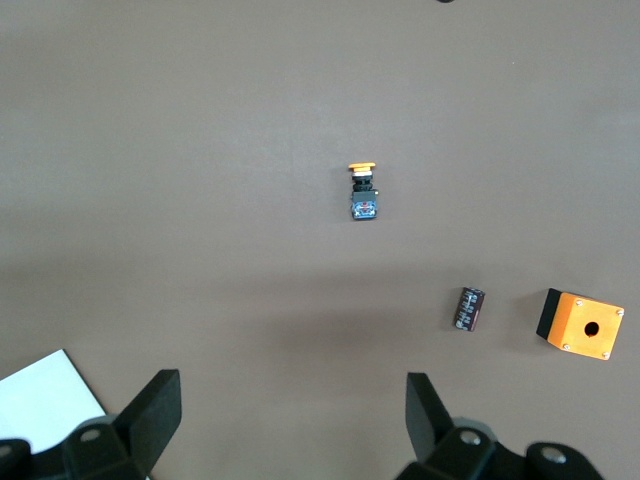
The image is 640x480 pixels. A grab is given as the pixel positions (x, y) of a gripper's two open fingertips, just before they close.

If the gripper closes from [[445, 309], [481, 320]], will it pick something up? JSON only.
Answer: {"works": true}

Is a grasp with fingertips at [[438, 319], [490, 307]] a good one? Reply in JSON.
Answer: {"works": true}

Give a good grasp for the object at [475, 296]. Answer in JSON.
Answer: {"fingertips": [[450, 295], [479, 323]]}

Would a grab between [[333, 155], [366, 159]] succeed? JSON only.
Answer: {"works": false, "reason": "finger_hits_object"}

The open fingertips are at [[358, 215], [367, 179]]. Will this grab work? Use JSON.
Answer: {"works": false, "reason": "too_narrow"}

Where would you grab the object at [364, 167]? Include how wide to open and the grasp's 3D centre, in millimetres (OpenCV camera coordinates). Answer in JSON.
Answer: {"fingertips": [[344, 192], [381, 190]], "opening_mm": 56, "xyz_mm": [60, -74, 574]}

